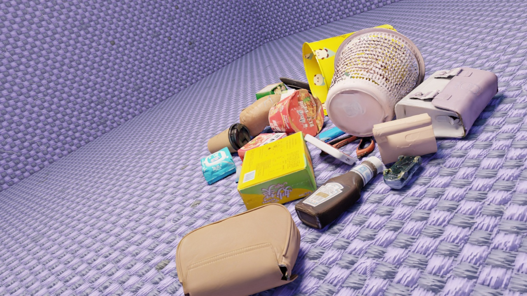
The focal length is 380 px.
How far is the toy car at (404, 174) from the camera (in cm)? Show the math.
Edge pixels: (387, 185), (419, 156)
Physical size parallel to the image plane: about 8.1 cm
Size in the image = sqrt((419 - 387)^2 + (185 - 156)^2) = 43 px
Distance = focal length * physical size / size in the image = 380 * 8.1 / 43 = 71.6 cm
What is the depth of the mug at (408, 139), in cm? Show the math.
Edge pixels: (376, 143), (433, 130)
Physical size parallel to the image plane: about 11.4 cm
Size in the image = sqrt((433 - 376)^2 + (143 - 130)^2) = 58 px
Distance = focal length * physical size / size in the image = 380 * 11.4 / 58 = 74.7 cm
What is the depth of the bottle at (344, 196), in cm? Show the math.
Edge pixels: (302, 222), (382, 162)
Physical size parallel to the image plane: about 18.9 cm
Size in the image = sqrt((382 - 302)^2 + (222 - 162)^2) = 100 px
Distance = focal length * physical size / size in the image = 380 * 18.9 / 100 = 71.8 cm
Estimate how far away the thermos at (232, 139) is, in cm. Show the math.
Edge pixels: (210, 153), (248, 129)
Physical size parallel to the image plane: about 14.1 cm
Size in the image = sqrt((248 - 210)^2 + (153 - 129)^2) = 45 px
Distance = focal length * physical size / size in the image = 380 * 14.1 / 45 = 119.1 cm
